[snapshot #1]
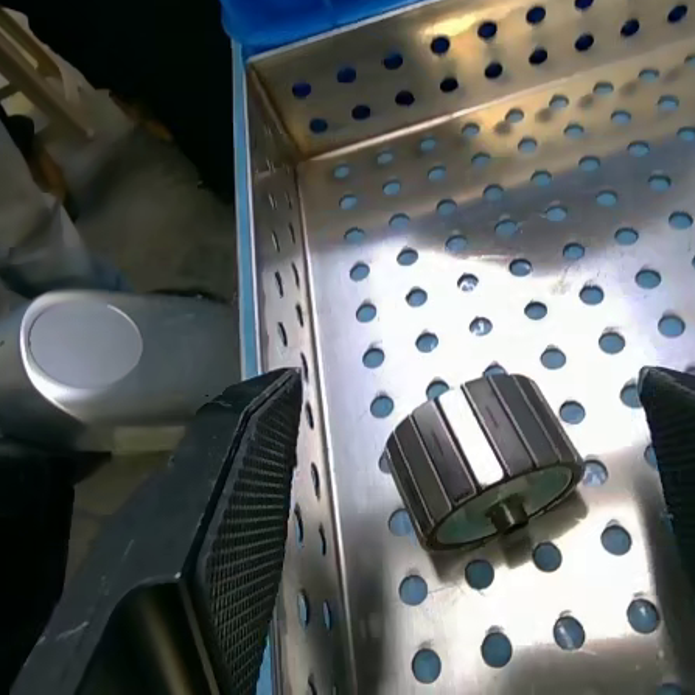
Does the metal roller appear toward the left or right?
right
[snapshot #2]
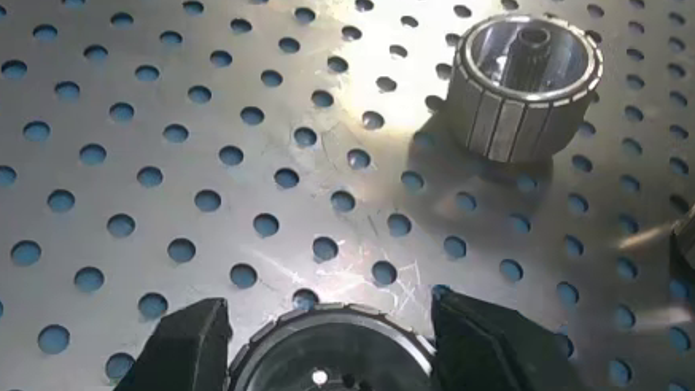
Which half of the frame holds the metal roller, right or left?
right
